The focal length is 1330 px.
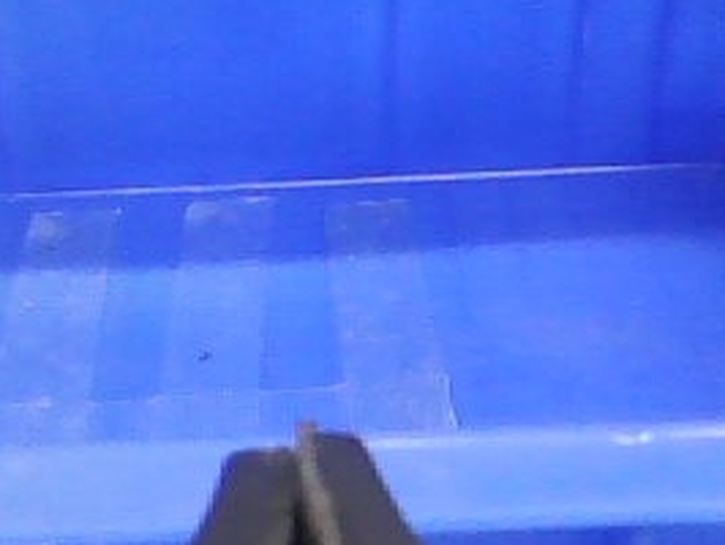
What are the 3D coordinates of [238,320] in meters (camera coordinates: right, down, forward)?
(-0.038, 0.015, 0.410)

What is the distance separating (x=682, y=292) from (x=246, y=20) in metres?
0.16

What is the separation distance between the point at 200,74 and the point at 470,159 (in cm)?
9.8

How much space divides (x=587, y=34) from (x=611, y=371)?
0.383 feet

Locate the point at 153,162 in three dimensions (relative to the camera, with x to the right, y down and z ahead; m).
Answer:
(-0.072, -0.038, 0.456)

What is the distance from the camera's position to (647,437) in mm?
146

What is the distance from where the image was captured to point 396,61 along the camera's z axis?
1.444 ft

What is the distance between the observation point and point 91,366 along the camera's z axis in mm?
395

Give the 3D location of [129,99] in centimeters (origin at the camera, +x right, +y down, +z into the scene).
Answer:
(-7.8, -5.8, 44.2)

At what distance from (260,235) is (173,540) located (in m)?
0.31

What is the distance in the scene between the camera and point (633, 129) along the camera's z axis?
459mm

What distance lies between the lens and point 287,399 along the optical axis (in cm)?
38.3

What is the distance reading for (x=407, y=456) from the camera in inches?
5.72

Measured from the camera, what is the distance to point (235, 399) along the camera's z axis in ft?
1.26

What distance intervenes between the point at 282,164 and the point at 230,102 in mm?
30

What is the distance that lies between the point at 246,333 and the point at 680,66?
0.17m

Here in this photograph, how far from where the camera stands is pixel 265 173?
0.46 m

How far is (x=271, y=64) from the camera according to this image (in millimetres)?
438
